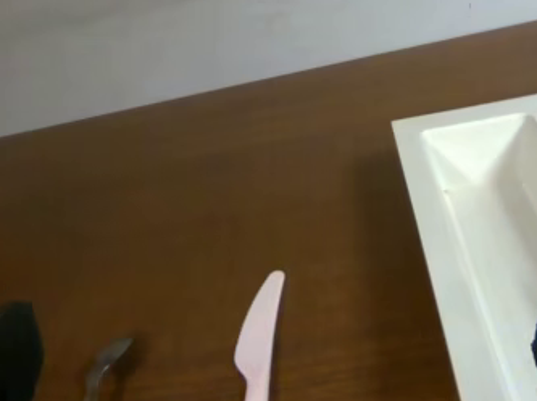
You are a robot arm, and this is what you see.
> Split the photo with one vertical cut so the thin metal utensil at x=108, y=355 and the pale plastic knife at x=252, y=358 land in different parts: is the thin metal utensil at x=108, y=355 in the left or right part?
left
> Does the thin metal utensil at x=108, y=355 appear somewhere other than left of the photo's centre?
no
